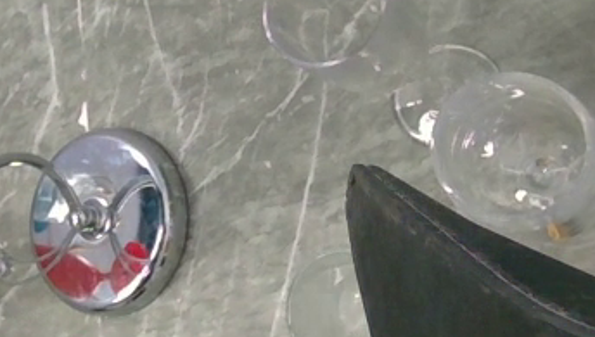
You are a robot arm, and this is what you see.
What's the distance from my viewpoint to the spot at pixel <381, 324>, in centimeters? The camera is 13.4 centimeters from the spot at pixel <381, 324>.
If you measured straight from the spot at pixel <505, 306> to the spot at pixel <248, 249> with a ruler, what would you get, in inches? The distance is about 18.3 inches.
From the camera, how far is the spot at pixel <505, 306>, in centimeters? Approximately 8.9 centimeters.
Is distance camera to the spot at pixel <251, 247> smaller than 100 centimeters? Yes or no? yes
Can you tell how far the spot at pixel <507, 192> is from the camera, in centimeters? 31.2 centimeters from the camera.
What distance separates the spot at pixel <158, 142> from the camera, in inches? Roughly 23.1 inches from the viewpoint.
